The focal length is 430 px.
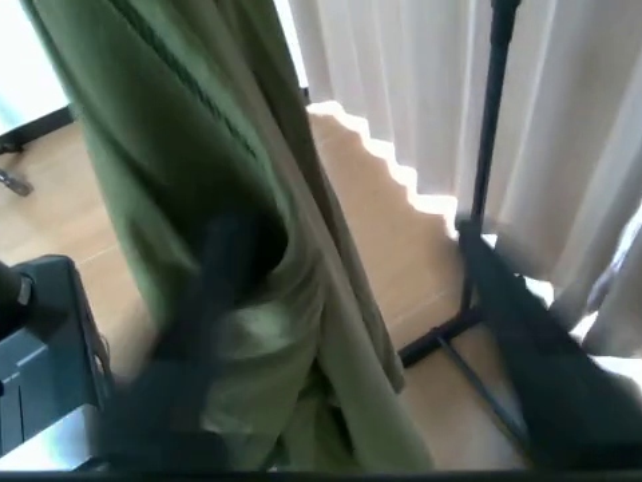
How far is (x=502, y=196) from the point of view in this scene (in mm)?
1032

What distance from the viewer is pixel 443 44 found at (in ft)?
2.884

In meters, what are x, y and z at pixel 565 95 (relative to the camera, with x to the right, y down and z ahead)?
(0.402, -0.239, 0.710)

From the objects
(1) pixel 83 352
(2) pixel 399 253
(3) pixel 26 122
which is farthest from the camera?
(3) pixel 26 122

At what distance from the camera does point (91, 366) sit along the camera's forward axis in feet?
1.294

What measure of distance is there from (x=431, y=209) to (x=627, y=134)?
2.255 feet

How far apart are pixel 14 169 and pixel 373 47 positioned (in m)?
1.951

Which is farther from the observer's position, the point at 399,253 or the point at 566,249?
the point at 399,253

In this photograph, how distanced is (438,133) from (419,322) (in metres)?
0.482

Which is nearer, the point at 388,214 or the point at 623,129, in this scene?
the point at 623,129

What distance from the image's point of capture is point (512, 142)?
891 millimetres

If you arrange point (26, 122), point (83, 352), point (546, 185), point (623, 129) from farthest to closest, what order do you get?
1. point (26, 122)
2. point (546, 185)
3. point (623, 129)
4. point (83, 352)

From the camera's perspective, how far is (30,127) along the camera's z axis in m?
2.191

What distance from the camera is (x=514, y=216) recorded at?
1.040m

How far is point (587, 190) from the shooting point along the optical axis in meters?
0.789

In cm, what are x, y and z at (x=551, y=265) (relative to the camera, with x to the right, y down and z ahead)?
(54.8, 5.9, 102.6)

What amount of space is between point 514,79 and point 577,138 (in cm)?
15.4

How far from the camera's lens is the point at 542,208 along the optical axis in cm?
93.5

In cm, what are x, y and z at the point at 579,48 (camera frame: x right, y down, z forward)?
(38.2, -28.3, 63.5)

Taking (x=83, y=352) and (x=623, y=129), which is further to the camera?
(x=623, y=129)

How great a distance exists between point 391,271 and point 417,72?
0.537m

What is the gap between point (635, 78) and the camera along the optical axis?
577mm

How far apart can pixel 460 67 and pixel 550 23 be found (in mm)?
252
